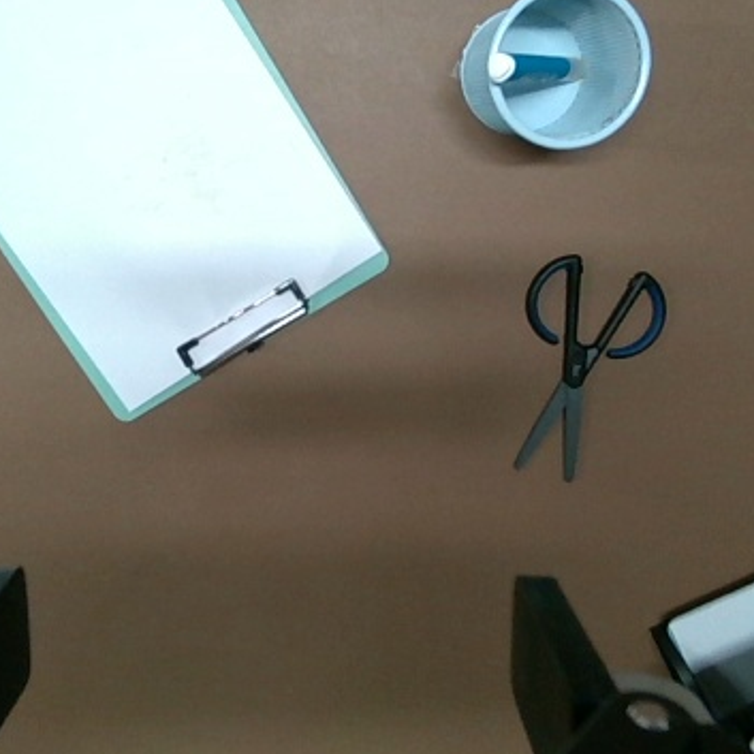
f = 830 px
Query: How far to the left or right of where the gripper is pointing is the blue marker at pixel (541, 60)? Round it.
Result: Right 14 cm
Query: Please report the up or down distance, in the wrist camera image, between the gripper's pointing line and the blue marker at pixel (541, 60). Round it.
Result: Up 16 cm
